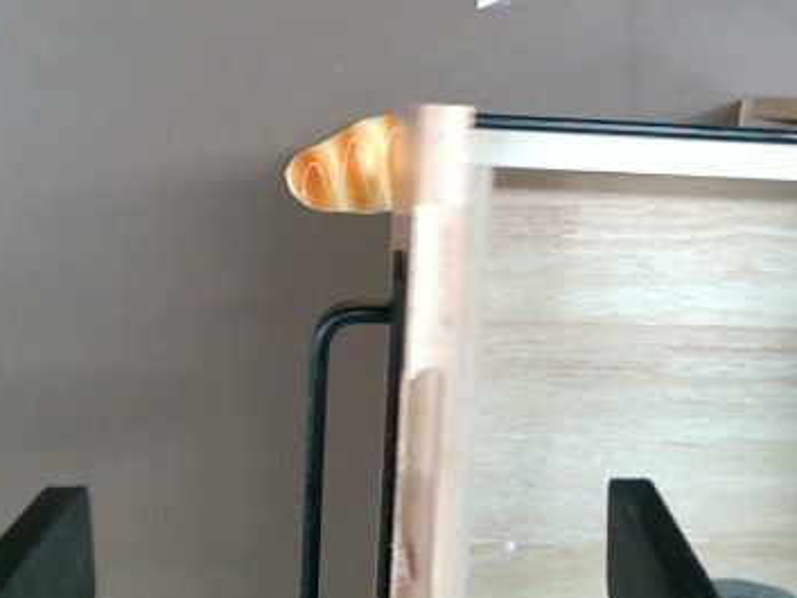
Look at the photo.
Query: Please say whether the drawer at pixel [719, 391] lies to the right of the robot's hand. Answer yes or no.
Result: yes
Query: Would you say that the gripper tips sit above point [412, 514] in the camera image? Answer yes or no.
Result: Yes.
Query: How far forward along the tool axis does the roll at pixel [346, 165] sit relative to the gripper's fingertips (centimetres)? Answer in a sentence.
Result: The forward offset of the roll at pixel [346, 165] from the gripper's fingertips along the tool axis is 39.8 centimetres.
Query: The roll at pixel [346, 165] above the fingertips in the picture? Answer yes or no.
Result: Yes.
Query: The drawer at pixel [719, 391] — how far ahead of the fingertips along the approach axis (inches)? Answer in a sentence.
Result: The remaining forward travel before the fingers are even with the drawer at pixel [719, 391] is 9.0 inches.
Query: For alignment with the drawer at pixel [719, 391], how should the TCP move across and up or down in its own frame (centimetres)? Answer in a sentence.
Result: It's 15.7 centimetres to the right and 8.6 centimetres down in the gripper's frame.
